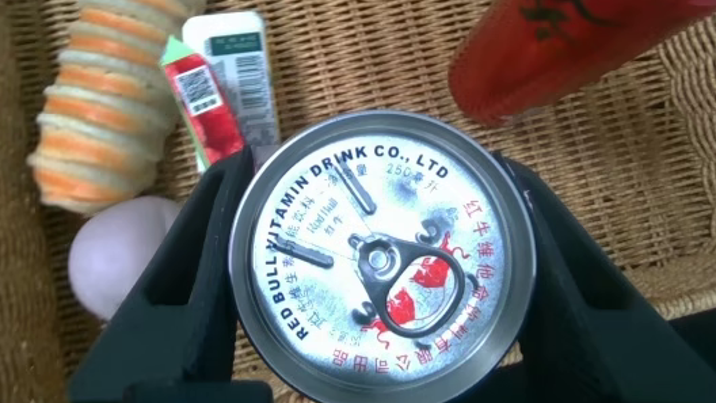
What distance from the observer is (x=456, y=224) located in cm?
9.4

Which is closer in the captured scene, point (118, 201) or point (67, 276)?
point (118, 201)

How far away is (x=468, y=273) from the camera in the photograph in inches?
3.68

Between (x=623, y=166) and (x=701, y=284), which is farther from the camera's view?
(x=623, y=166)

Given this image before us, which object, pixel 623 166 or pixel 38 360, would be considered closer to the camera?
pixel 38 360

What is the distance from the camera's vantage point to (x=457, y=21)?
0.915 feet

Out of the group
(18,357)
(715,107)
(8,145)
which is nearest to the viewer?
(18,357)

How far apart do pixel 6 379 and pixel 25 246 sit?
0.066 meters

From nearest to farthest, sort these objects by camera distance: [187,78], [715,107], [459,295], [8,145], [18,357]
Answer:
[459,295] → [187,78] → [18,357] → [8,145] → [715,107]

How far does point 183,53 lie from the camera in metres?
0.166

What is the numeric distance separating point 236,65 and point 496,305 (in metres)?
0.177

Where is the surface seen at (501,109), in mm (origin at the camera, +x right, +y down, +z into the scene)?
(75, -49, 235)

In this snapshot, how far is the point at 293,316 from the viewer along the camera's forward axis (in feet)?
0.302

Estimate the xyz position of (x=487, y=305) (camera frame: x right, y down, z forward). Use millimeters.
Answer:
(27, 22, 93)

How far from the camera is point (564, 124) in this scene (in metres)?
0.278

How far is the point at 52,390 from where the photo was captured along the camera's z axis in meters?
0.217

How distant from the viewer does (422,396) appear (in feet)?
0.294

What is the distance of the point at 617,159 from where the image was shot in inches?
10.99

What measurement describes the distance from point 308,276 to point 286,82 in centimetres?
19.6

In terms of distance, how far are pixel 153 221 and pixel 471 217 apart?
0.162 m

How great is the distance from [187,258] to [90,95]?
0.160 m

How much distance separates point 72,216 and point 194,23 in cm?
13.2

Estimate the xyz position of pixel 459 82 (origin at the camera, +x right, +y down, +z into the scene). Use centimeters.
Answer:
(5.8, -6.8, 25.3)
